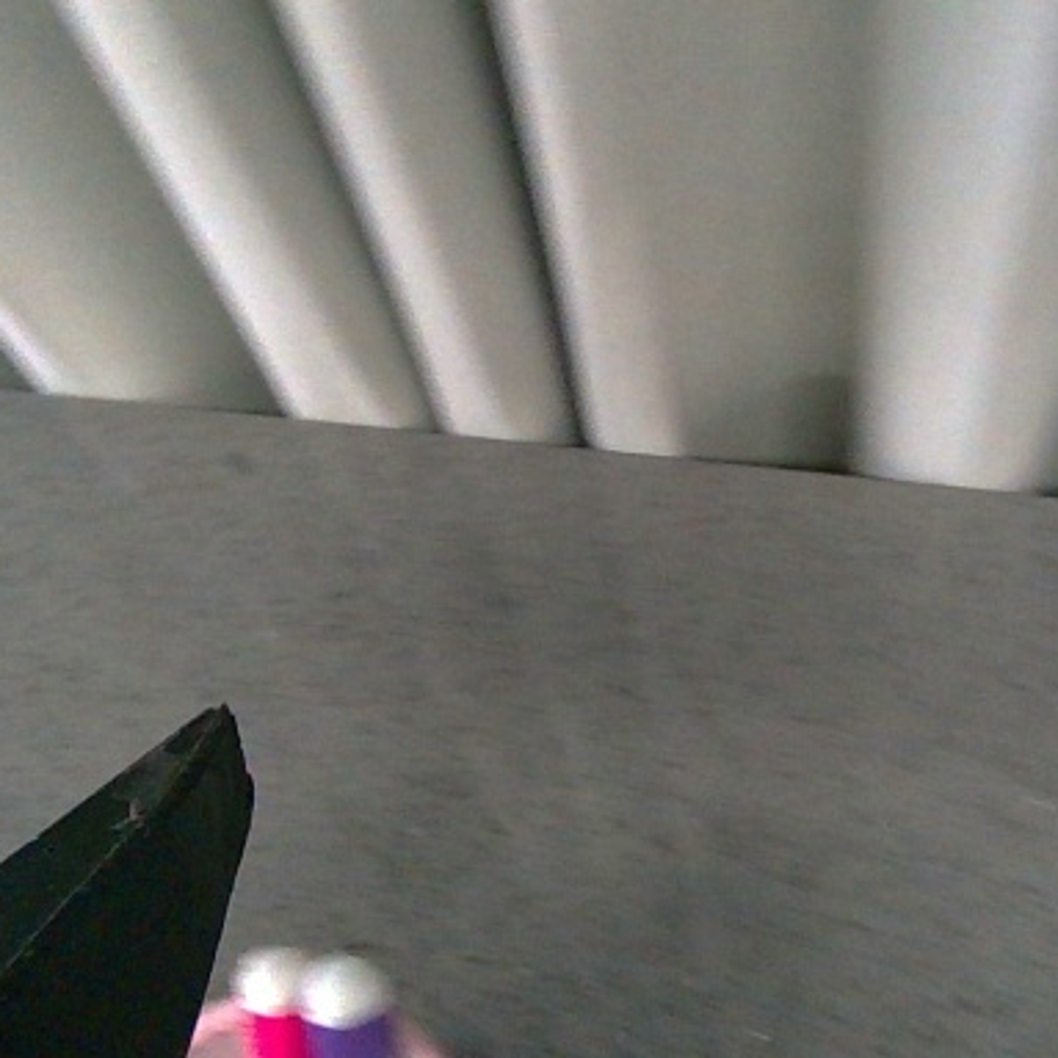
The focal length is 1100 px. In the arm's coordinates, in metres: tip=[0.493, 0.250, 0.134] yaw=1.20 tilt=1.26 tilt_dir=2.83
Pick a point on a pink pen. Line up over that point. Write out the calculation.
Pink pen: pixel (266, 982)
Spot straight below the gripper: below the picture
Error right in the picture ≈ -0.090 m
Error up in the picture ≈ 0.018 m
Picture right, in the arm's axes = (cos(yaw), sin(yaw)) = (cos(1.20), sin(1.20)) = (0.362, 0.932)
Picture up, in the arm's axes = (-sin(yaw), cos(yaw)) = (-0.932, 0.362)
Move = error right * picture right + error up * picture up = -0.090 * (0.362, 0.932) + 0.018 * (-0.932, 0.362) = (-0.049, -0.077) m
Target = tip + move = (0.493, 0.250) + (-0.049, -0.077) = (0.444, 0.173) m
Length of the move = sqrt((-0.049)^2 + (-0.077)^2) = 0.091 m
Lined up to begin with (within 0.02 m)? 0.091 >= 0.02, so no
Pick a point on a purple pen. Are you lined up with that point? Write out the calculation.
Purple pen: pixel (346, 995)
Spot straight below the gripper: below the picture
Error right in the picture ≈ -0.073 m
Error up in the picture ≈ 0.014 m
Picture right, in the arm's axes = (cos(yaw), sin(yaw)) = (cos(1.20), sin(1.20)) = (0.362, 0.932)
Picture up, in the arm's axes = (-sin(yaw), cos(yaw)) = (-0.932, 0.362)
Move = error right * picture right + error up * picture up = -0.073 * (0.362, 0.932) + 0.014 * (-0.932, 0.362) = (-0.039, -0.063) m
Target = tip + move = (0.493, 0.250) + (-0.039, -0.063) = (0.454, 0.187) m
Length of the move = sqrt((-0.039)^2 + (-0.063)^2) = 0.074 m
Lined up (within 0.02 m)? 0.074 >= 0.02, so no
